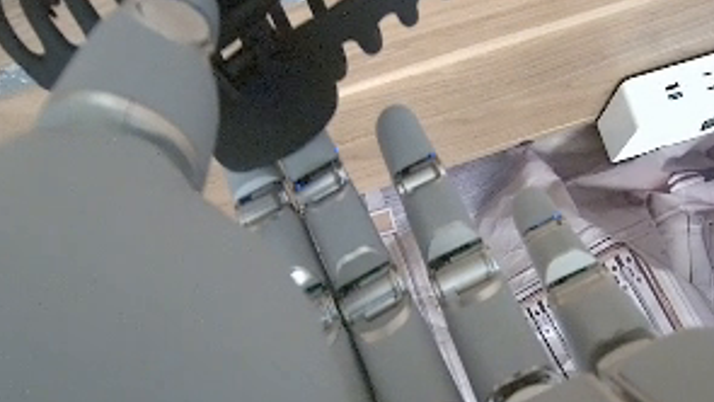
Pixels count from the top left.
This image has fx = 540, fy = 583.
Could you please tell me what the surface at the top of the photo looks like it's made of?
Light-coloured wood.
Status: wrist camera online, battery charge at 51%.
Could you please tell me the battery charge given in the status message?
The battery charge is at 51%.
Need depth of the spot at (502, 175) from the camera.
55 centimetres
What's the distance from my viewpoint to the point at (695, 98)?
47 centimetres
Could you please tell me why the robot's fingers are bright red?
They're actually grey, not red.
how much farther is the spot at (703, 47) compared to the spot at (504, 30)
9 centimetres
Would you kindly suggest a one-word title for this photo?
Robotics
